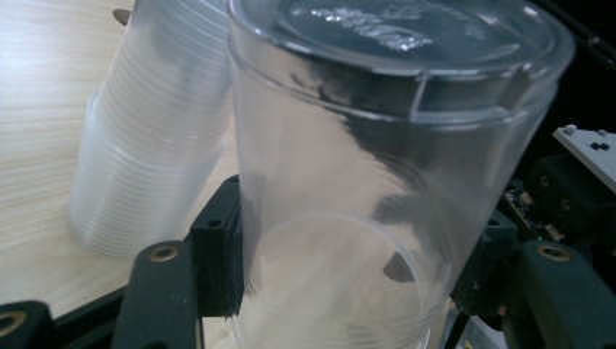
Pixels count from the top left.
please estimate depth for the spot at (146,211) About 7.0 in
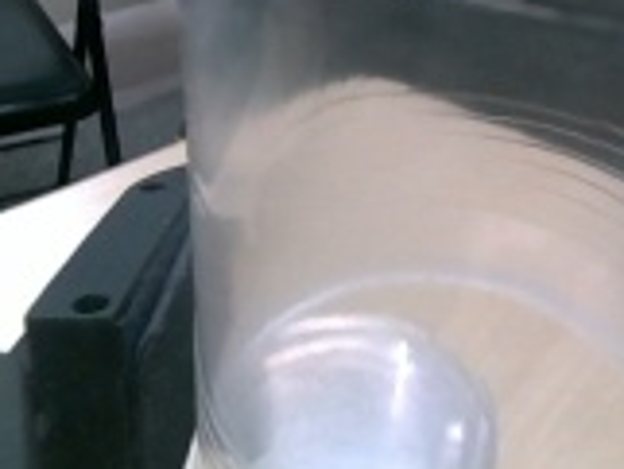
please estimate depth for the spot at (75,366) About 2.9 in
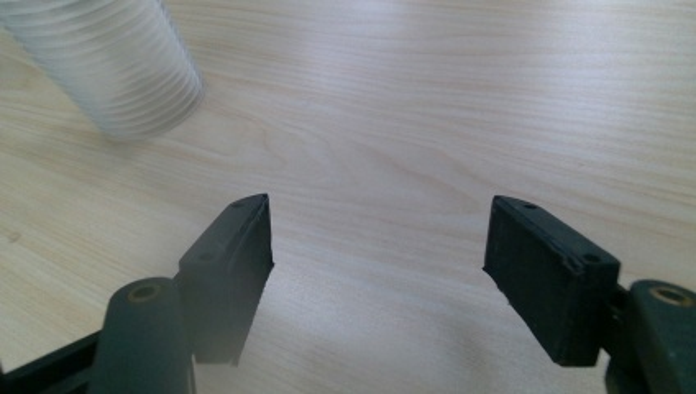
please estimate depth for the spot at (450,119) About 7.4 in
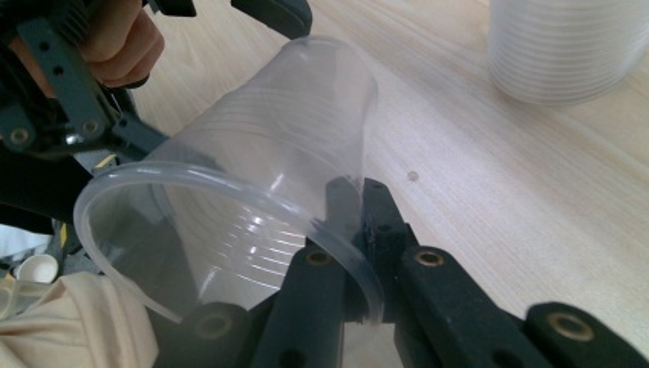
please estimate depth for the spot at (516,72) About 6.8 in
